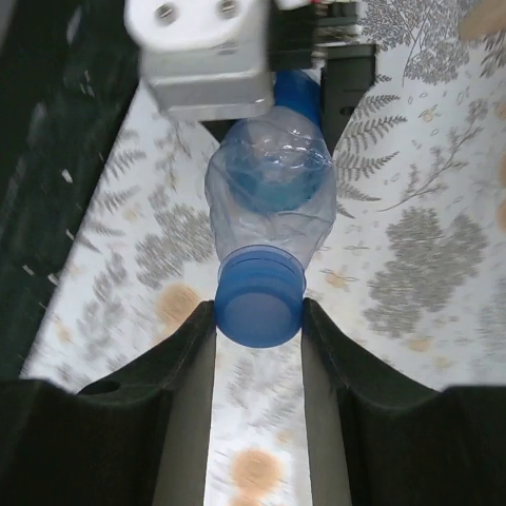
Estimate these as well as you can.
**Along the approach direction, how far is the bottle past the fingertips? Answer in centimetres.**
7.1 cm

**whats the distance gripper tips -> the blue cap located at <260, 287>
Answer in centimetres.**
1.5 cm

